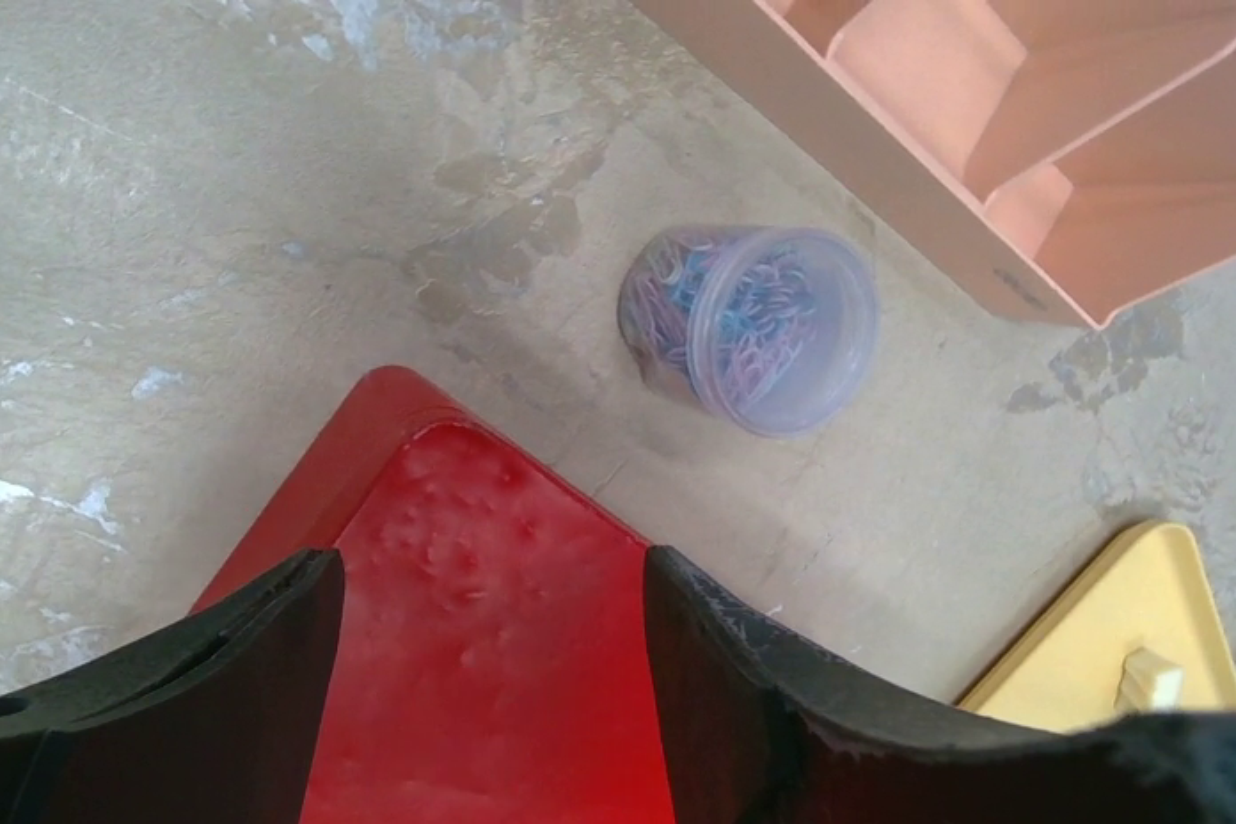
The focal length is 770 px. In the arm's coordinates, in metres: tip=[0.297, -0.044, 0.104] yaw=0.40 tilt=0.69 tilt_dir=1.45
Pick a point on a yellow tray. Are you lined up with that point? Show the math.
Yellow tray: pixel (1137, 602)
Where the gripper would land if lowered straight down: (450, 518)
Offset right in the picture ≈ 0.397 m
Offset up in the picture ≈ -0.123 m
Picture right, in the arm's axes = (cos(yaw), sin(yaw)) = (cos(0.40), sin(0.40)) = (0.921, 0.389)
Picture up, in the arm's axes = (-sin(yaw), cos(yaw)) = (-0.389, 0.921)
Move = offset right · picture right + offset up · picture up = 0.397 · (0.921, 0.389) + (-0.123) · (-0.389, 0.921) = (0.413, 0.041) m
New position = tip + move = (0.297, -0.044) + (0.413, 0.041) = (0.710, -0.003) m
Distance to move = √(0.413² + 0.041²) = 0.415 m
Lined up (within 0.02 m)? 0.415 ≥ 0.02, so no
